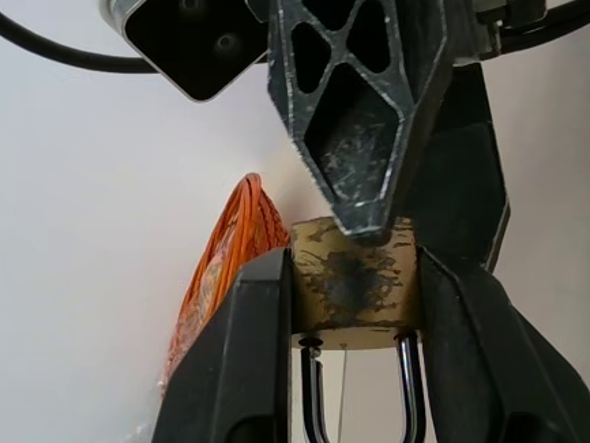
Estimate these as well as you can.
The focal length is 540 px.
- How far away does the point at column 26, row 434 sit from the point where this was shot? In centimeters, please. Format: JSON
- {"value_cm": 57.6}
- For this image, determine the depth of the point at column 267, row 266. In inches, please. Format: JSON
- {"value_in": 3.4}
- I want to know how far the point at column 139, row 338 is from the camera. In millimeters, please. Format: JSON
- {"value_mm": 667}
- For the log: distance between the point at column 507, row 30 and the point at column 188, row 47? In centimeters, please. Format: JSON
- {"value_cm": 9.1}
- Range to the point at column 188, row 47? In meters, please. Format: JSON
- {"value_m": 0.164}
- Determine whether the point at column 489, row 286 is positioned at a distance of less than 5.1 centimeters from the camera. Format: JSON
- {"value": false}
